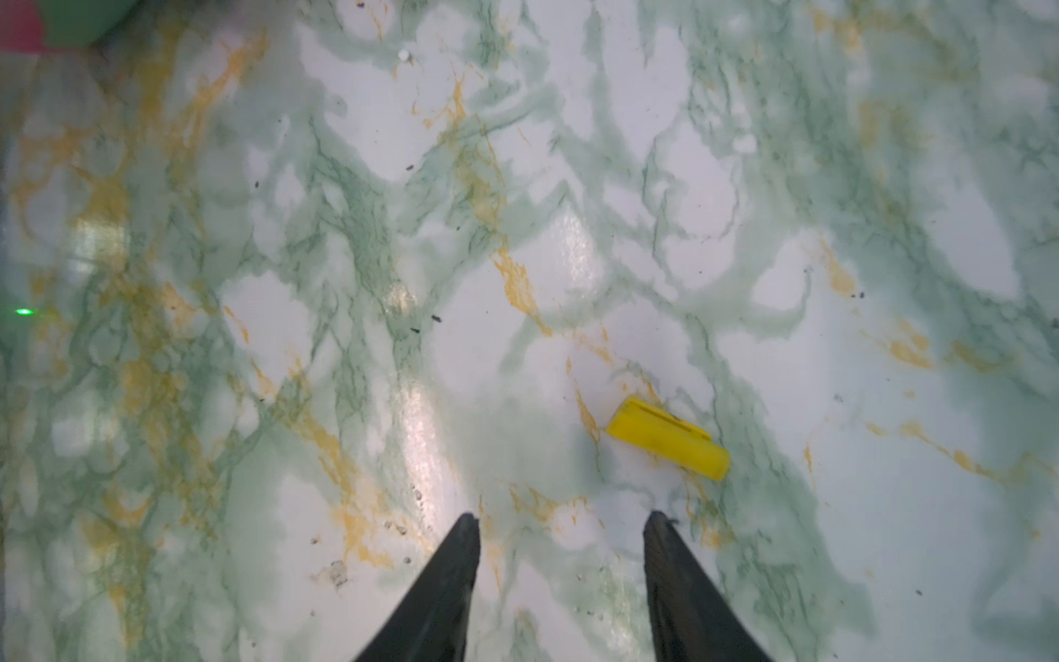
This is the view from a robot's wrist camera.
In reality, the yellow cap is 14mm wide.
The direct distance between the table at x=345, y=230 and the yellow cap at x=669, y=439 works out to 151mm.
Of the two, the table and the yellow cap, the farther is the table.
